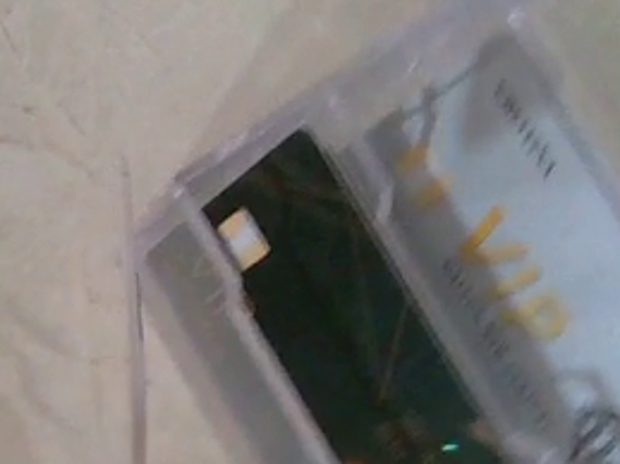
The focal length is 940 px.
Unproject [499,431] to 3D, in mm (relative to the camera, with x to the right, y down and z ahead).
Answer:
(35, 38, 182)

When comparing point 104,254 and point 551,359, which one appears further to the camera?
point 104,254

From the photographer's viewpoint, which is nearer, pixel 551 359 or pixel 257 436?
pixel 551 359

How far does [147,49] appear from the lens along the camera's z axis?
0.233 meters

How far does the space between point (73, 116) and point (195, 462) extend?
0.293ft

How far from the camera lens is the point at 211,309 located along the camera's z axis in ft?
0.737

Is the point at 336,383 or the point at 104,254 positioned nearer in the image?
the point at 336,383

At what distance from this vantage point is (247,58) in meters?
0.234

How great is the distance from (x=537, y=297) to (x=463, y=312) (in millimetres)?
15

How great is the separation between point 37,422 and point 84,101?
7.9cm

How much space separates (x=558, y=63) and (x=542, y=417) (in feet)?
0.294

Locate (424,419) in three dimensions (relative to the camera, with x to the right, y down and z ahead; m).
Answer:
(0.022, 0.036, 0.186)

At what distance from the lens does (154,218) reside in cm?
22.6

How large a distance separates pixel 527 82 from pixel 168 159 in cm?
8.8

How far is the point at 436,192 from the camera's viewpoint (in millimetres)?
192

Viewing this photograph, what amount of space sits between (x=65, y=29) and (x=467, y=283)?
11.5cm

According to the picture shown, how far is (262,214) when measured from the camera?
0.196 meters

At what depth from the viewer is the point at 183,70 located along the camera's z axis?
23.3cm

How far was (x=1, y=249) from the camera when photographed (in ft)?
0.730

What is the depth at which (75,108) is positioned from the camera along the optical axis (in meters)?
0.229

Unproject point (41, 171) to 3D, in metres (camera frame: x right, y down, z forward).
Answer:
(-0.065, -0.015, 0.226)
